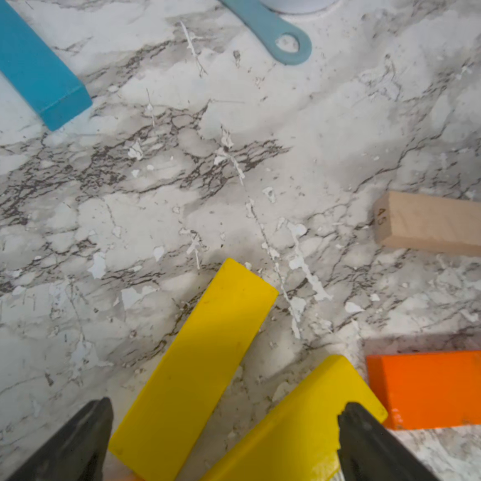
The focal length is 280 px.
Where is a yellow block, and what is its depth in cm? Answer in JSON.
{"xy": [152, 442], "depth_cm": 11.4}
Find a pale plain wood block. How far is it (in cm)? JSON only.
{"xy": [418, 220], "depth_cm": 15.0}
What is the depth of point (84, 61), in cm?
18.2
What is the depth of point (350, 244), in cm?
15.9
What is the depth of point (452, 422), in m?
0.126
